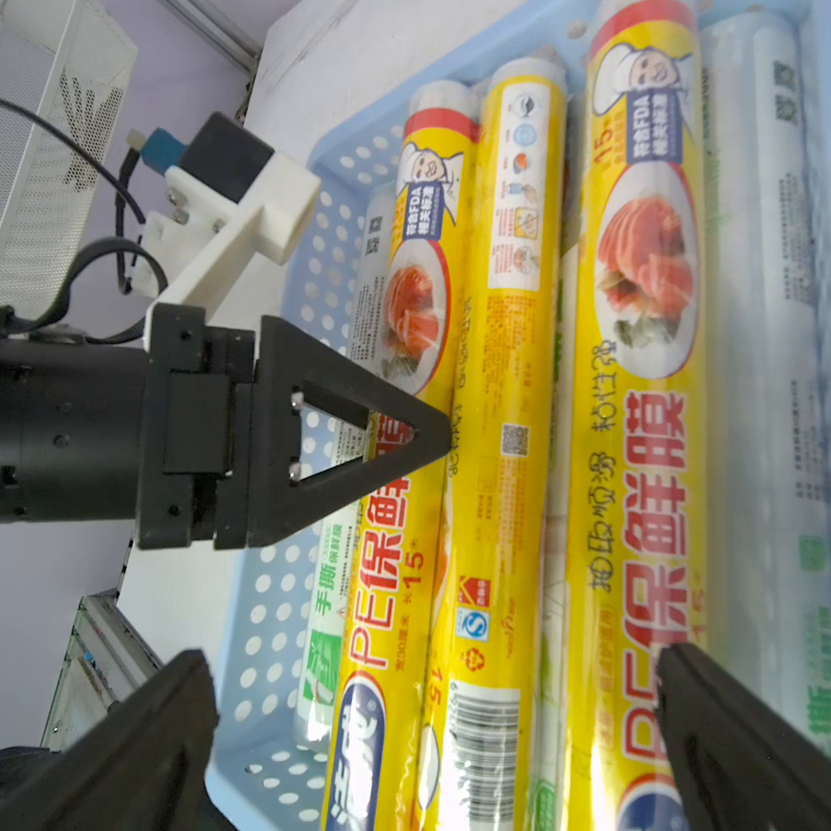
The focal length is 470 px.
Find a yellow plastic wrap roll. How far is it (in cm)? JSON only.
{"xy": [478, 734], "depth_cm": 15.5}
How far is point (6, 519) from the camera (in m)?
0.156
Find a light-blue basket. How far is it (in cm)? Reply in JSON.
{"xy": [262, 777], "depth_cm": 22.5}
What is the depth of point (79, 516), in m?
0.161
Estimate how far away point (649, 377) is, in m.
0.139
